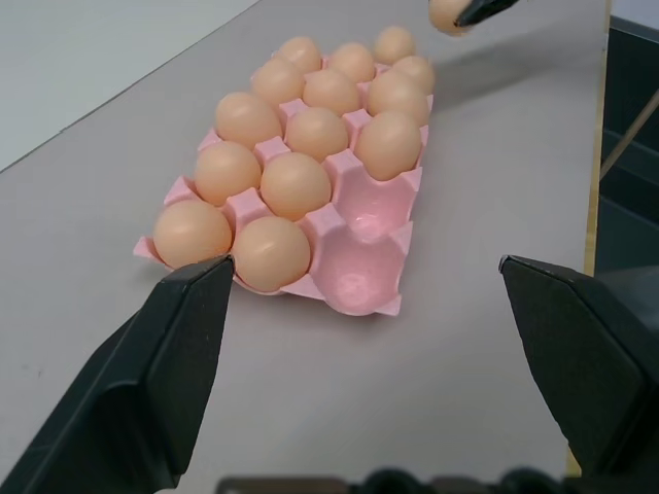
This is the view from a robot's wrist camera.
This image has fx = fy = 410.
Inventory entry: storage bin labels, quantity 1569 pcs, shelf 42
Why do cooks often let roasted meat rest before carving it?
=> Resting lets the meat hold on to more of its juices when it is sliced.
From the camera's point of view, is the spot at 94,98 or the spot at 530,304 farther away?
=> the spot at 94,98
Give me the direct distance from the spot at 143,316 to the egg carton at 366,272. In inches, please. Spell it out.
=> six inches
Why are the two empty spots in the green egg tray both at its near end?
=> The egg tray is actually pink, not green, and the photo doesn't show why those spots are empty.
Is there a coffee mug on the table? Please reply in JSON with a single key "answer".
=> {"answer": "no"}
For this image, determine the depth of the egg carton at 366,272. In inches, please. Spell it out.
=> nine inches
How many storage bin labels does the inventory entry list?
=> 1569 pcs
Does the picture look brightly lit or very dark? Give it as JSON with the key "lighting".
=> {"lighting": "brightly lit"}
